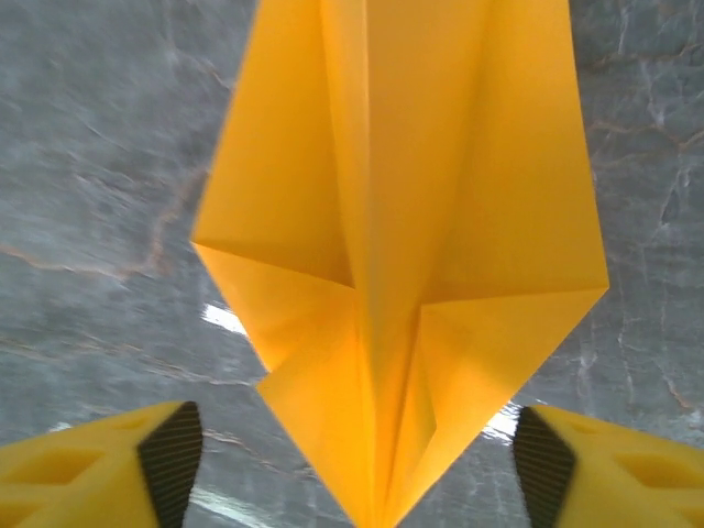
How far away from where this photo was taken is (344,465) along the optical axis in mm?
139

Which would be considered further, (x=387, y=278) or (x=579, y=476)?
(x=387, y=278)

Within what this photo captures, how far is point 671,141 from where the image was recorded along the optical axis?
0.122 metres

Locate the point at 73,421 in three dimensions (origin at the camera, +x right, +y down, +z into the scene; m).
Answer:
(-0.126, 0.072, 0.189)

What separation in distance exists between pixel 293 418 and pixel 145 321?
0.080 metres

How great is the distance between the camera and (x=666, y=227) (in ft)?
0.411

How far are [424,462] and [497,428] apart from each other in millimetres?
30

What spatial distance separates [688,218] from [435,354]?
0.083 m

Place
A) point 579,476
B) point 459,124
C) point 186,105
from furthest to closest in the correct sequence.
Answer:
point 186,105 > point 459,124 > point 579,476

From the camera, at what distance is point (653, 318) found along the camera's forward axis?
0.129m

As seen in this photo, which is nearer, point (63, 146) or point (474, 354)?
point (474, 354)

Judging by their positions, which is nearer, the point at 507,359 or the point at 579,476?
the point at 579,476

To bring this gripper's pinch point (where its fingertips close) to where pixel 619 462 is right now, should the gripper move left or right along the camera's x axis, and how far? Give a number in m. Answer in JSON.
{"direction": "right", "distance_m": 0.041}

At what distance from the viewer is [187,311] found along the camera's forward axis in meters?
0.166

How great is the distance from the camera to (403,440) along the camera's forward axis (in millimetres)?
135

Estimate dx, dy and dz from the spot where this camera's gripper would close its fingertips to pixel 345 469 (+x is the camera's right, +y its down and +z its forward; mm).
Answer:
(-4, 33, 46)

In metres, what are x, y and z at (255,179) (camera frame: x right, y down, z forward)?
(-0.028, -0.023, 0.121)

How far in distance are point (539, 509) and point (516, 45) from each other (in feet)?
0.342

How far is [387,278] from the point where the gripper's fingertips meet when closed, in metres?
0.041

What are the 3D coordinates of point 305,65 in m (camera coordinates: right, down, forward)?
(-0.014, -0.054, 0.119)

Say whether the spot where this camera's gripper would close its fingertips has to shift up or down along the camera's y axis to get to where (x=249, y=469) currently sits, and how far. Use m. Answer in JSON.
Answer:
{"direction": "down", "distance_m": 0.048}

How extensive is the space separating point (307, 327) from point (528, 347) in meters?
0.064

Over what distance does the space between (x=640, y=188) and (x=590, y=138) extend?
0.021 m

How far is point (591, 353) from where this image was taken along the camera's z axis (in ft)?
0.443

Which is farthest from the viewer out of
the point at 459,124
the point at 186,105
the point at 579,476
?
the point at 186,105

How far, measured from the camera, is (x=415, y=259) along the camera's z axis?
0.394 ft

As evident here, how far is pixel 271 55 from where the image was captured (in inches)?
4.64
